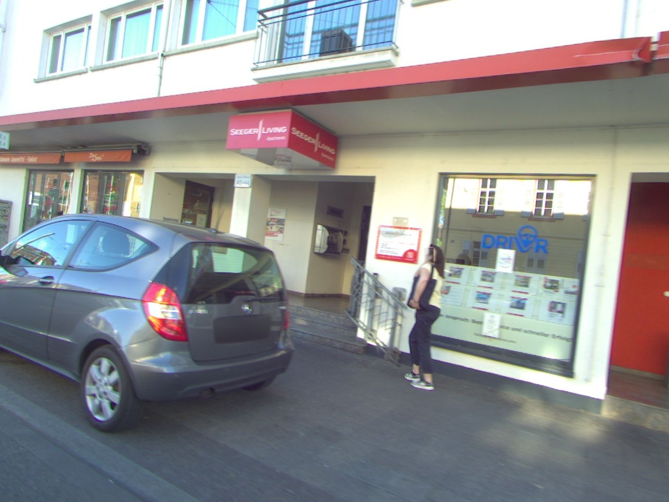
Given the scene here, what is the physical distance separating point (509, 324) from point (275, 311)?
341cm

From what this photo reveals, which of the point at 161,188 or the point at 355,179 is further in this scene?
the point at 161,188

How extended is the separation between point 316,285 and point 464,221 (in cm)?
371

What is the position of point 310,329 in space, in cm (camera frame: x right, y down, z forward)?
(-41, 130, 748)

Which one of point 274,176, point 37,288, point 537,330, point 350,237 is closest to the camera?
point 37,288

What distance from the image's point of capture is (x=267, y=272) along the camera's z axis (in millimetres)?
4185

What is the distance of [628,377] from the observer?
6201mm

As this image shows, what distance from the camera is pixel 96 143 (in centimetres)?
1079

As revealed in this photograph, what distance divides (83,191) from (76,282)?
920 cm

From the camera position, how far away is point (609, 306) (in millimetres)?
5012

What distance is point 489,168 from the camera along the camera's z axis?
19.2 ft

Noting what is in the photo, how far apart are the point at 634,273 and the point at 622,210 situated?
2077 mm

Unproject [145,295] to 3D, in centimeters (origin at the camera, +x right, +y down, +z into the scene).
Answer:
(-139, 31, 324)

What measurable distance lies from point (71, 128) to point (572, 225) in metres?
11.3

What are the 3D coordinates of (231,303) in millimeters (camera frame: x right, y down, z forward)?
(-830, 411, 3544)

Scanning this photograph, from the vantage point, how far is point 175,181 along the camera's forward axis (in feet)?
33.8

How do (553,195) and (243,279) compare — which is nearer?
(243,279)

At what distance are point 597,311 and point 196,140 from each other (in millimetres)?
7575

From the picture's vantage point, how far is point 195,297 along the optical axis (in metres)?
3.27

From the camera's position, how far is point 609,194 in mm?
5100

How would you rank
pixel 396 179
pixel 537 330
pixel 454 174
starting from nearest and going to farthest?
pixel 537 330
pixel 454 174
pixel 396 179

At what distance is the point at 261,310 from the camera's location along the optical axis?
3843mm

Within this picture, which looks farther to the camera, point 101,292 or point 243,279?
point 243,279
